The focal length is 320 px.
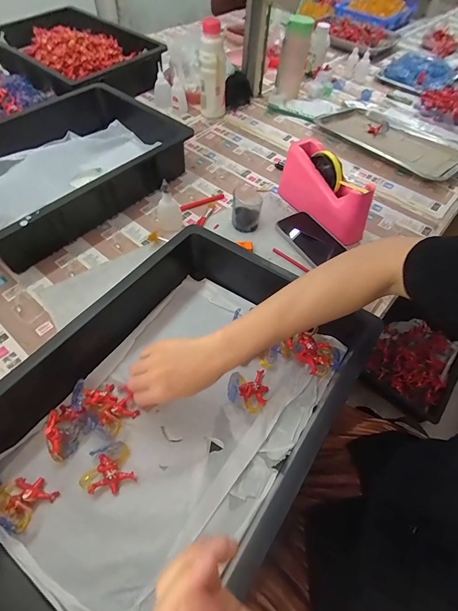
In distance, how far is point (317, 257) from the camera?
0.71 m

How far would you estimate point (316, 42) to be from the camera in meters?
1.01

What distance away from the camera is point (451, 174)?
0.71m

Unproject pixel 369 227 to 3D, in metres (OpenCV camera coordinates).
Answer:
(0.278, -0.154, 0.640)

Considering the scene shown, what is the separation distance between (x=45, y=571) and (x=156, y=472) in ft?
0.42

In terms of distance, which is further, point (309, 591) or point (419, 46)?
point (419, 46)

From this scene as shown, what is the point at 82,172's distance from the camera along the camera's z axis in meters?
0.70

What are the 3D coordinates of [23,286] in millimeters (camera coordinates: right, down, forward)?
(-341, -32, 539)

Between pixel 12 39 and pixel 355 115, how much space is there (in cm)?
112.8

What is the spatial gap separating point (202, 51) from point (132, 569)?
967 mm

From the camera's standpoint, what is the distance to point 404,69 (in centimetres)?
107.3

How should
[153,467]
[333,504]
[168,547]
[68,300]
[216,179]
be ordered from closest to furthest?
[168,547], [153,467], [333,504], [68,300], [216,179]

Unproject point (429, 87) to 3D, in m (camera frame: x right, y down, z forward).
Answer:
(0.611, -0.666, 0.989)

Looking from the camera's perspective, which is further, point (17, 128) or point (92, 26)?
point (92, 26)

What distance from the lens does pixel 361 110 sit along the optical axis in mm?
935

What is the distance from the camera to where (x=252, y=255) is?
0.46 m

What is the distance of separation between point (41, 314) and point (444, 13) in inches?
68.72

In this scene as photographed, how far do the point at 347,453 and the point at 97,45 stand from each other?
3.877 feet

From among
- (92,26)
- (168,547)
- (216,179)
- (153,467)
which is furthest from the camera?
(92,26)

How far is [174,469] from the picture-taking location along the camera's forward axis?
0.37 meters

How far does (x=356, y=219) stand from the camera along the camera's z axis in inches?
22.94

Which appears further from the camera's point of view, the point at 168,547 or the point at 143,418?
the point at 143,418

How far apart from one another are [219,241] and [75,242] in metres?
0.29
